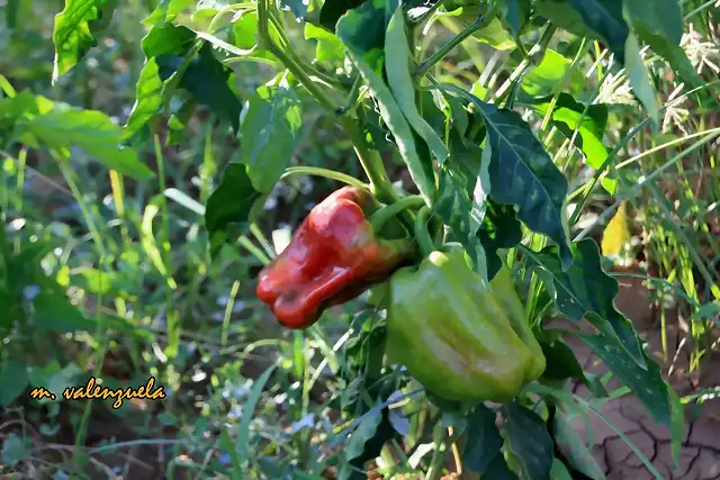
(1) Let's figure out how wide the green bell pepper @ x=460, y=329 is. Reply in plain English.
Solution: Around 3.0 inches across.
(2) How far should the jaws open to grab the red bell pepper @ x=329, y=260? Reply in plain English.
Solution: 2.1 inches or so.
(3) Check which of the large green leaf @ x=524, y=174 and the green stem @ x=324, y=174 is farther from the camera. Reply in plain English.
Solution: The green stem, I'd say.
(4) Looking at this photo, what's the depth of the green bell pepper @ x=460, y=329? Reply in plain English.
Solution: Roughly 28.7 inches.
